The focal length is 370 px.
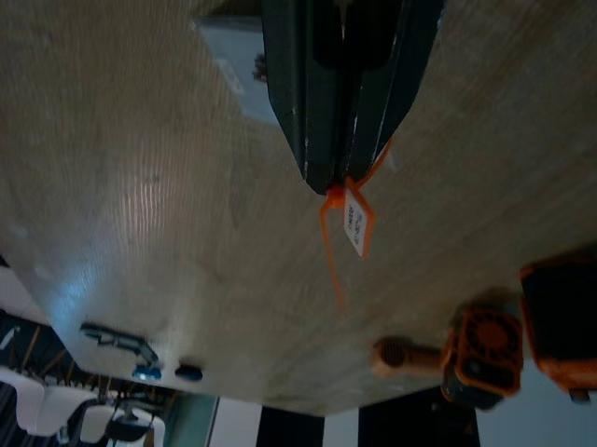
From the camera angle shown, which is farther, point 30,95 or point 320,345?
point 320,345

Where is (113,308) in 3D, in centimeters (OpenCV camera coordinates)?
(-26.7, 11.3, 52.8)

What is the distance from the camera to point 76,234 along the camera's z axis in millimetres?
355

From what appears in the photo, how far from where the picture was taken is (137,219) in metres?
0.317

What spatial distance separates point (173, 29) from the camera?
174 millimetres

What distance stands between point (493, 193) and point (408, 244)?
0.079m

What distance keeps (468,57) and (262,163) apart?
0.132 m

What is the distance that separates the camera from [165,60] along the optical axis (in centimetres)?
18.8

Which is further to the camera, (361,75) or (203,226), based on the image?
(203,226)

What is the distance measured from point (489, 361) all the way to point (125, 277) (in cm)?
38.9

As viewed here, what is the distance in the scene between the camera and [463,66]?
0.173 meters

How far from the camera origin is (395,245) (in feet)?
0.987

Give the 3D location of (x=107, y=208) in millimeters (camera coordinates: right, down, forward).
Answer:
(-161, -18, 309)

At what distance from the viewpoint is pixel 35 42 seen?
191 mm

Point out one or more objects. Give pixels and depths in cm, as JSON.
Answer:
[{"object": "small white tag", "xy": [354, 224], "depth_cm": 9.2}]

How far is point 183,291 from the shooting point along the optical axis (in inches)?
17.02

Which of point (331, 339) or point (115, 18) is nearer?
point (115, 18)

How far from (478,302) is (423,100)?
24.7cm
